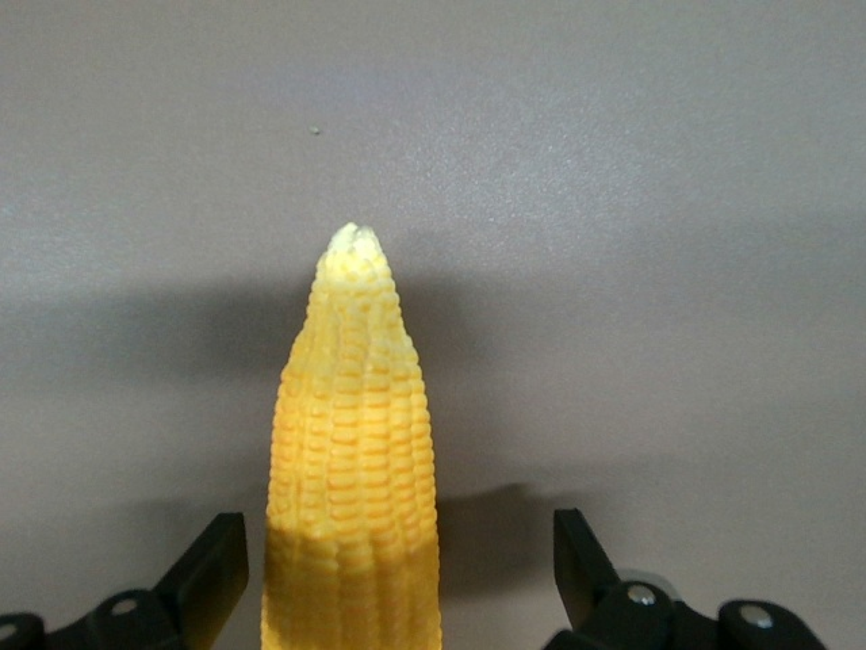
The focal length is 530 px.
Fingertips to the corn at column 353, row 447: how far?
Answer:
52 mm
